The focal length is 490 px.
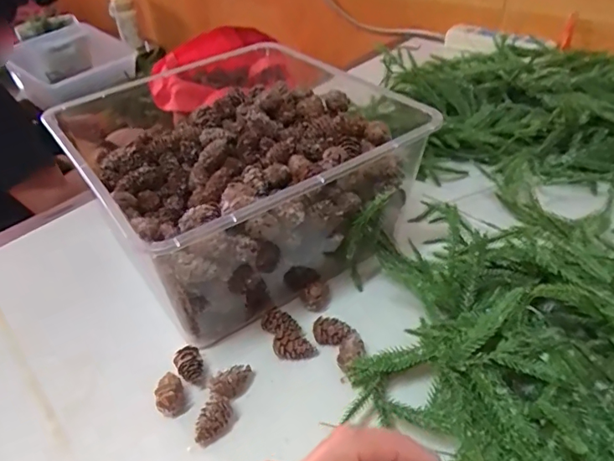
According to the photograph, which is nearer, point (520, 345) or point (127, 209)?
point (520, 345)

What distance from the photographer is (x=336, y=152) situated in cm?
45.5

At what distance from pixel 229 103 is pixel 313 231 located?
20.0cm

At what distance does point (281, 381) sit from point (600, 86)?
0.562 metres

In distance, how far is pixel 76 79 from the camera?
1.348 meters

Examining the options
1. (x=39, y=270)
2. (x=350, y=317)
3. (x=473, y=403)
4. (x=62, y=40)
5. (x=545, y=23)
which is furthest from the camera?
(x=62, y=40)

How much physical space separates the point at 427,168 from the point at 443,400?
330 mm

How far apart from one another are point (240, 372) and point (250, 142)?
0.749 ft

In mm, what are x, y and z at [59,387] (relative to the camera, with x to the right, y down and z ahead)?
(-210, 134, 402)

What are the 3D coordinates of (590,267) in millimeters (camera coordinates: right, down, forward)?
(219, 29, 398)

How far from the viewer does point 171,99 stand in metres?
1.184

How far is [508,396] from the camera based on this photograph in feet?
1.078

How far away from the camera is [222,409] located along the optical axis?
0.369 m

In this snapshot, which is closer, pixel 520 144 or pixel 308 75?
pixel 520 144

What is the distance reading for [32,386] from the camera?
406 mm

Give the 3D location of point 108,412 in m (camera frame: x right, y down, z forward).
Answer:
(-0.159, 0.146, 0.382)

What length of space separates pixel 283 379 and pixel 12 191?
2.198 feet

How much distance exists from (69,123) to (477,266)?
3.342 ft

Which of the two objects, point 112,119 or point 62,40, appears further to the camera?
point 62,40

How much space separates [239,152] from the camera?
19.79 inches

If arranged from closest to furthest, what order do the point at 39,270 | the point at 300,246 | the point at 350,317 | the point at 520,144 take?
the point at 300,246 < the point at 350,317 < the point at 39,270 < the point at 520,144

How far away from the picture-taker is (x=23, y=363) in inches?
17.03

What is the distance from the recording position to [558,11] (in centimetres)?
96.5
